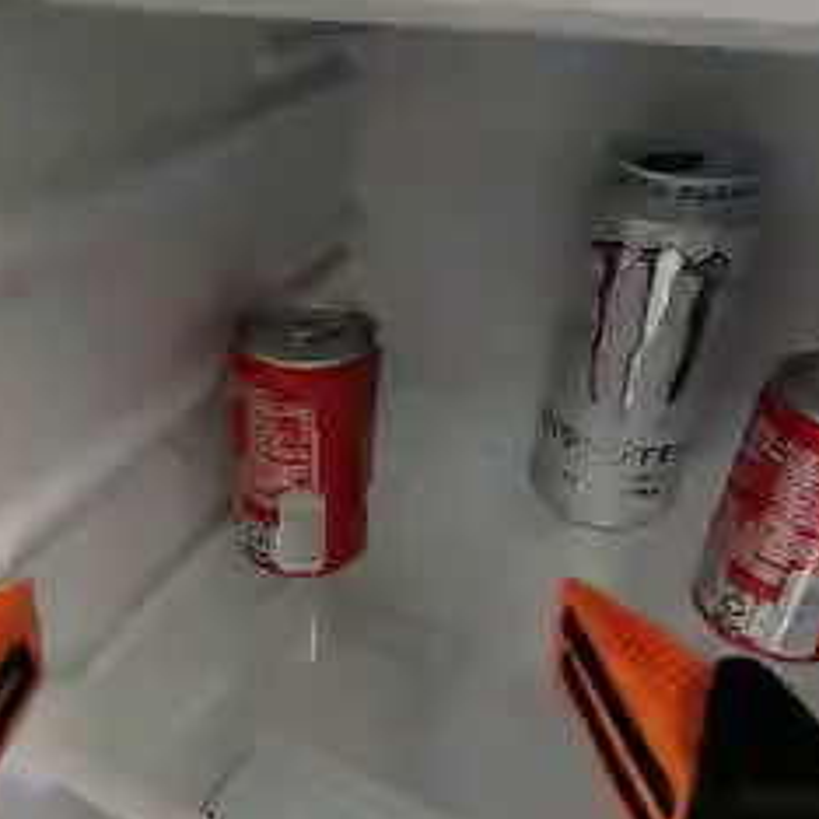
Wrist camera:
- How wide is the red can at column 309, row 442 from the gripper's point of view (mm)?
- Approximately 53 millimeters.
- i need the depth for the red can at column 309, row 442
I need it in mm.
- Approximately 305 millimeters.
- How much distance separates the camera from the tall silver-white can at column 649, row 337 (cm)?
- Approximately 31.0 centimeters.
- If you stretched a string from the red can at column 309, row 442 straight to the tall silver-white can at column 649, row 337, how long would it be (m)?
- Approximately 0.132 meters.
